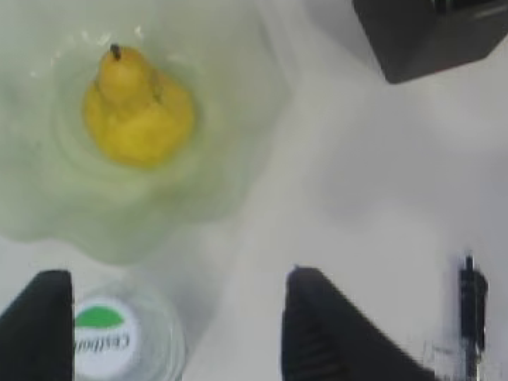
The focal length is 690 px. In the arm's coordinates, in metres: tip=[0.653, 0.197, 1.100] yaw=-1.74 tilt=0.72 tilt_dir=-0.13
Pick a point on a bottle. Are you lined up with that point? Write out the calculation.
Bottle: pixel (130, 339)
Where the gripper would land, going straight down: (188, 372)
Offset right in the picture ≈ -0.022 m
Offset up in the picture ≈ 0.007 m
Picture right, in the arm's axes = (cos(yaw), sin(yaw)) = (cos(-1.74), sin(-1.74)) = (-0.168, -0.986)
Picture up, in the arm's axes = (-sin(yaw), cos(yaw)) = (0.986, -0.168)
Move = offset right × picture right + offset up × picture up = -0.022 × (-0.168, -0.986) + 0.007 × (0.986, -0.168) = (0.011, 0.021) m
Target = tip + move = (0.653, 0.197) + (0.011, 0.021) = (0.664, 0.218) m
Length of the move = √(0.011² + 0.021²) = 0.024 m
Lined up (within 0.02 m)? 0.024 ≥ 0.02, so no
